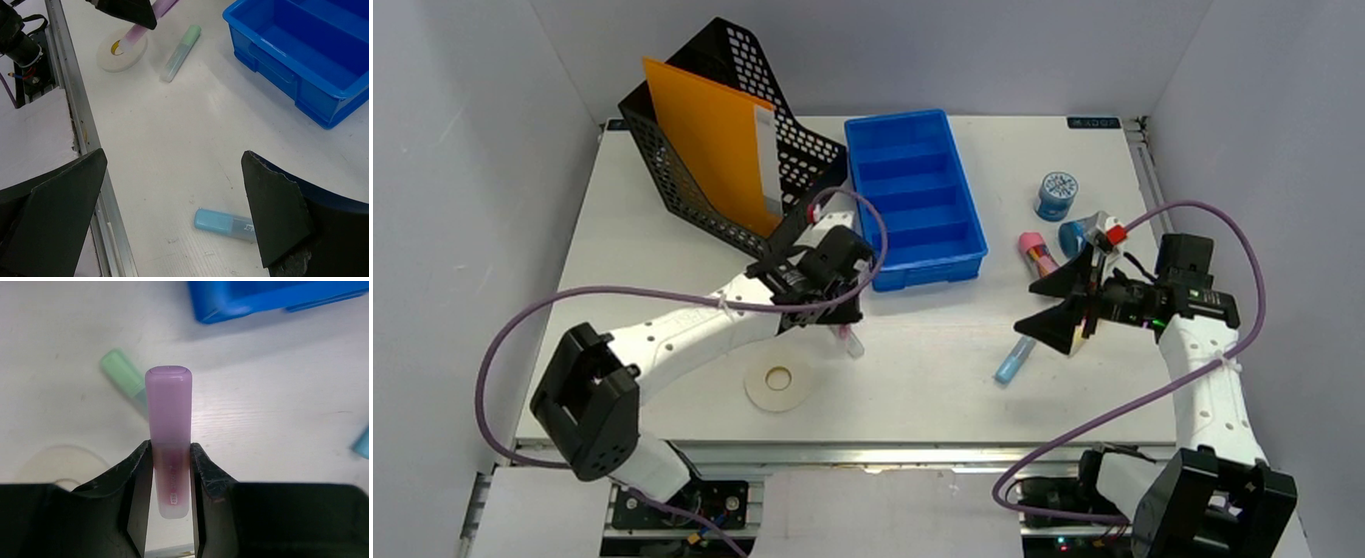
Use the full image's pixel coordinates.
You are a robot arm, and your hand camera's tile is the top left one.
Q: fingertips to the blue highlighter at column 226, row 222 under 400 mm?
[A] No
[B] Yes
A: [B] Yes
